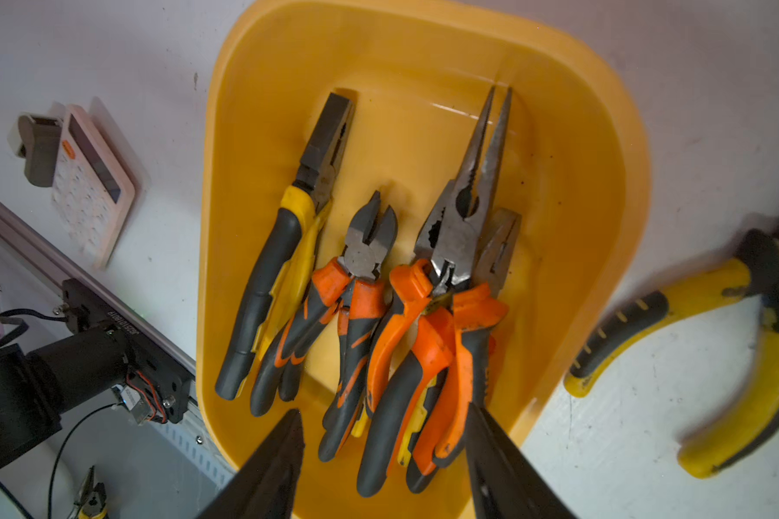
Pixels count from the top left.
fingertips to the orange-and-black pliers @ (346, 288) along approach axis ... 9 cm
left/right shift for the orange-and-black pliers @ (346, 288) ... Left by 3 cm
